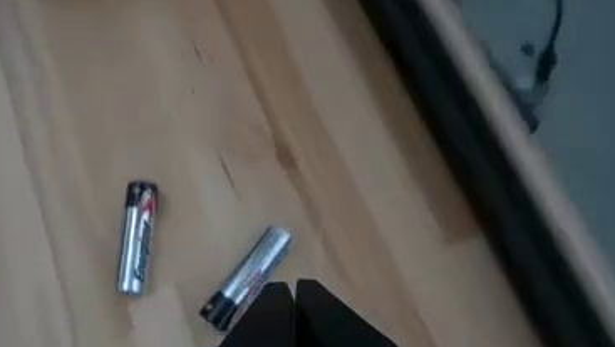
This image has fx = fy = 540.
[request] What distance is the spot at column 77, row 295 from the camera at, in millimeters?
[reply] 223
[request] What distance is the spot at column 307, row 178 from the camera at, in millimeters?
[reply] 251
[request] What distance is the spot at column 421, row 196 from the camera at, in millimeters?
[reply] 252
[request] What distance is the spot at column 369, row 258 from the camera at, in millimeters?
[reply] 239
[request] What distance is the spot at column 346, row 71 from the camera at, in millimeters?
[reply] 272
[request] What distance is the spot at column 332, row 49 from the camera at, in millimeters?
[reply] 276
